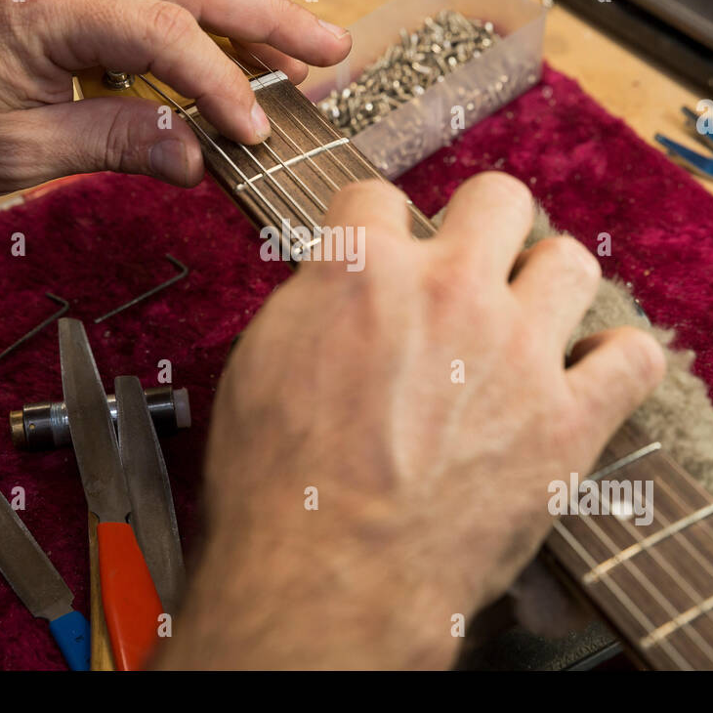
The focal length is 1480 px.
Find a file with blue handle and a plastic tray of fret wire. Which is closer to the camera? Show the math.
File with blue handle: at (8, 543), depth ≈ 56.8 cm
Plastic tray of fret wire: at (457, 83), depth ≈ 69.2 cm
Comparison: 56.8 < 69.2
Closer: file with blue handle
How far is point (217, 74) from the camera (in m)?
0.53
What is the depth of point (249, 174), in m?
0.54
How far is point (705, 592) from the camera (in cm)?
45.0
